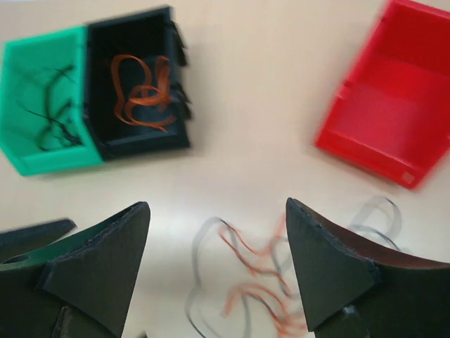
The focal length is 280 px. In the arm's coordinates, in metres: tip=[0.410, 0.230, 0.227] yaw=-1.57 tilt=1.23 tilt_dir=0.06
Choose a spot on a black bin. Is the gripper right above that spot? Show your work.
Black bin: at (145, 35)
Spot straight below the gripper: (250, 243)
Offset right in the image ≈ -0.128 m
Offset up in the image ≈ 0.273 m
Image right, in the arm's axes = (cos(yaw), sin(yaw)) = (cos(-1.57), sin(-1.57)) = (0.001, -1.000)
Image up, in the arm's axes = (-sin(yaw), cos(yaw)) = (1.000, 0.001)
Move = offset right · image right + offset up · image up = -0.128 · (0.001, -1.000) + 0.273 · (1.000, 0.001) = (0.273, 0.128) m
Target = tip + move = (0.410, 0.230) + (0.273, 0.128) = (0.683, 0.358) m
Length of the move = √(0.273² + 0.128²) = 0.302 m
Lined up (within 0.02 m)? 0.302 ≥ 0.02, so no
